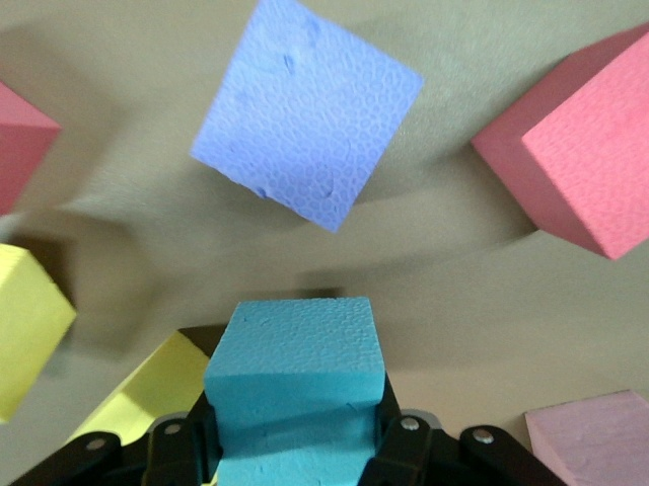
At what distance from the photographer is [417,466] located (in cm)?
9.0

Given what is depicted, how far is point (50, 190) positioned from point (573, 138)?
0.239 m

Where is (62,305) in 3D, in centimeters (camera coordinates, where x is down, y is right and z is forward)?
(3.2, -14.0, 20.5)

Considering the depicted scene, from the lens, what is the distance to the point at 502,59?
0.180 m

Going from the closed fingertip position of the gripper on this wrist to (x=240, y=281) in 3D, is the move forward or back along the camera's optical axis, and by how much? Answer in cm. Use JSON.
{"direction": "forward", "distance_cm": 4.7}

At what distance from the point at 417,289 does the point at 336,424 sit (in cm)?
10.0

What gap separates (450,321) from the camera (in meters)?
0.212

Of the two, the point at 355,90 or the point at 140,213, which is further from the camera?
the point at 140,213

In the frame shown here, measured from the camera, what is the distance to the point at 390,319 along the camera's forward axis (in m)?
0.213

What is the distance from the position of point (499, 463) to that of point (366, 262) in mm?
122

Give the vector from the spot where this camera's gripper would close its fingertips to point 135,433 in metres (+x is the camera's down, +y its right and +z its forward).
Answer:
(0.021, -0.071, 0.002)

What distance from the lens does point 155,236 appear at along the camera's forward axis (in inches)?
8.15

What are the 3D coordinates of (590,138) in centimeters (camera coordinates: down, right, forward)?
(-3.6, 9.0, 13.3)

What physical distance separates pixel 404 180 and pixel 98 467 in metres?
0.163

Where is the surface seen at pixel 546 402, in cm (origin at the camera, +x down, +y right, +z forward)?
(9.0, 12.5, 22.2)

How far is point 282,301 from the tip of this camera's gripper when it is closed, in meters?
0.038

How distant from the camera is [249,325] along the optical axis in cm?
15.7

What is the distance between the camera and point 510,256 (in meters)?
0.203

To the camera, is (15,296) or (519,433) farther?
(519,433)

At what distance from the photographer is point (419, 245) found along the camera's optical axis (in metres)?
0.203

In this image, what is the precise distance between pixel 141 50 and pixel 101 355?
168 mm

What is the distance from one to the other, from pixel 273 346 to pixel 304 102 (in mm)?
85

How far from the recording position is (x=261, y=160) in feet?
0.443

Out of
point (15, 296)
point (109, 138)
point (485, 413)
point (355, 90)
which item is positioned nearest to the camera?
point (355, 90)

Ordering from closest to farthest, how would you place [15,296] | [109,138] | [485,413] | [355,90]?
[355,90] < [15,296] < [109,138] < [485,413]

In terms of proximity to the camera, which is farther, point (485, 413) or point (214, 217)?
point (485, 413)

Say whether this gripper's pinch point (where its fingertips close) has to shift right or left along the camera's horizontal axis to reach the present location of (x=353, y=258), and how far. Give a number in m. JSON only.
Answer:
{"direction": "right", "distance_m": 0.025}
